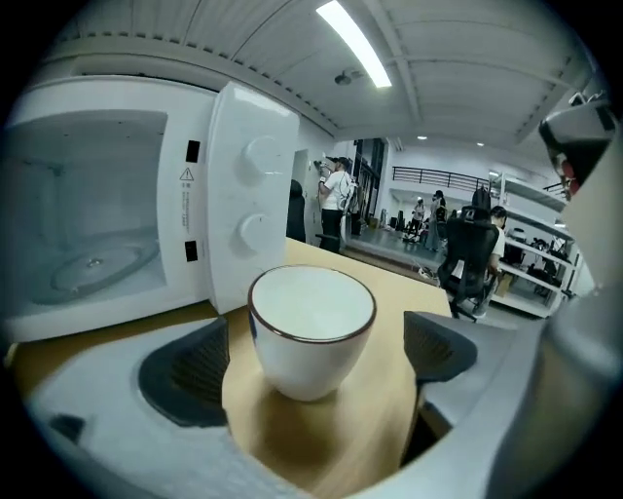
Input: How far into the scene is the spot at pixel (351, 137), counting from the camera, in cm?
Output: Around 261.3 cm
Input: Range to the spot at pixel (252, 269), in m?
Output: Around 0.149 m
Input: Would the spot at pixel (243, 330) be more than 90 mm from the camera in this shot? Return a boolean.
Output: True
